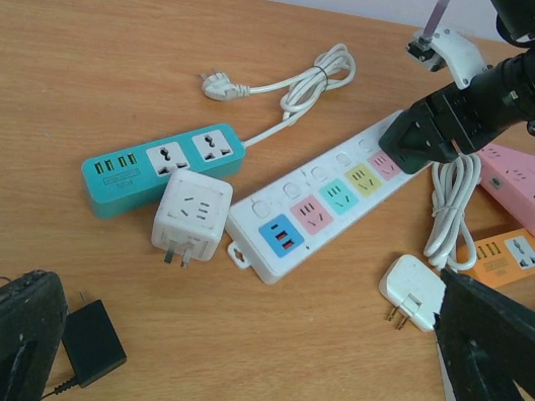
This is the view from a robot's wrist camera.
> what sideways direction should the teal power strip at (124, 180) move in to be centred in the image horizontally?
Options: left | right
right
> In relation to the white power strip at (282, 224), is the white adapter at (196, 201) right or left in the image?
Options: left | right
left
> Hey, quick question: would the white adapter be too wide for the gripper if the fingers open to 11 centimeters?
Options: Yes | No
No
